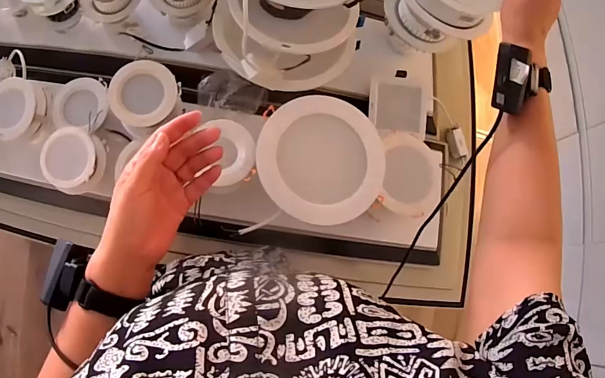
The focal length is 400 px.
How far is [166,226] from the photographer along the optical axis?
1.176 ft

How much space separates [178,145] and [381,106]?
37.6 centimetres

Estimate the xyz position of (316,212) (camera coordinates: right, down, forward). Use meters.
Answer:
(0.017, 0.029, 0.494)

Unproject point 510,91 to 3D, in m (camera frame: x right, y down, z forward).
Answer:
(0.207, -0.093, 0.346)

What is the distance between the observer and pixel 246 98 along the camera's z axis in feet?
1.98

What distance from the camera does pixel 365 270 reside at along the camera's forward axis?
64.2 centimetres

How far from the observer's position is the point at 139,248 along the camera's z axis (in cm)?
32.7

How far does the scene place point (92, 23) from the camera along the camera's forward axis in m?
0.55

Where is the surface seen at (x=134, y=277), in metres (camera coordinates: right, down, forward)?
(-0.150, 0.081, 0.329)

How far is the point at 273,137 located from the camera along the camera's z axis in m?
0.49

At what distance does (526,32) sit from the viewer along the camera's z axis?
353 mm

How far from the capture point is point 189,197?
0.39 m

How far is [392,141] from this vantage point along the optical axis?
0.57 meters
